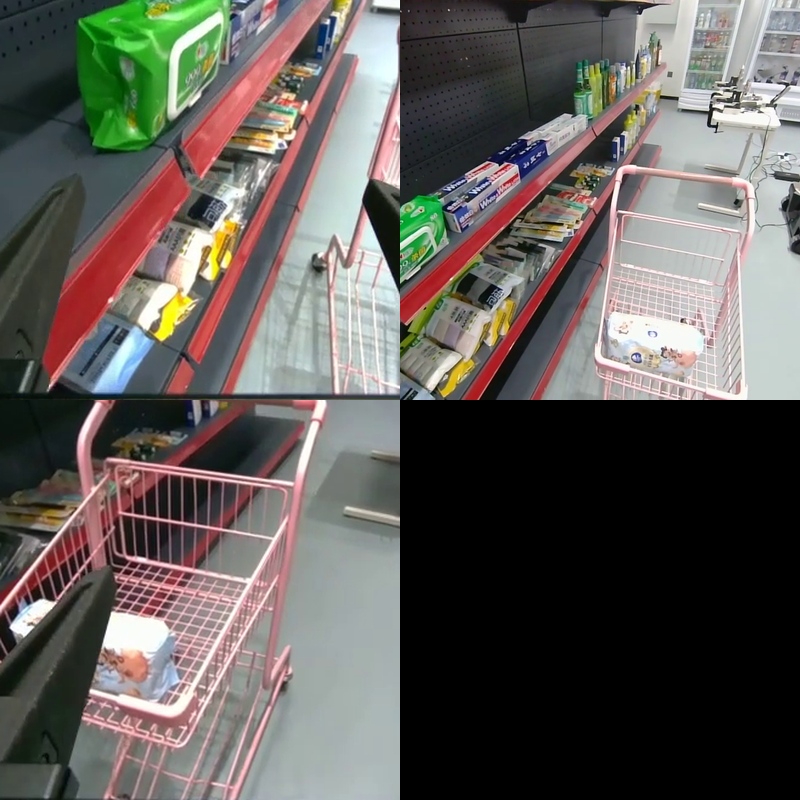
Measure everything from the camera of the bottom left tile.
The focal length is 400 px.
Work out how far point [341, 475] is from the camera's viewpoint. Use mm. 2150 millimetres
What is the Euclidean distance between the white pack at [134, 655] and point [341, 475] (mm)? 1963 millimetres
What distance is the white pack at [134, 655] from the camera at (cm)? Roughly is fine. 55 centimetres
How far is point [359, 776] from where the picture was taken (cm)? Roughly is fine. 107 centimetres
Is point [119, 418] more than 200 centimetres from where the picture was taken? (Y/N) N
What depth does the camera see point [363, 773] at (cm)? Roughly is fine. 107 centimetres
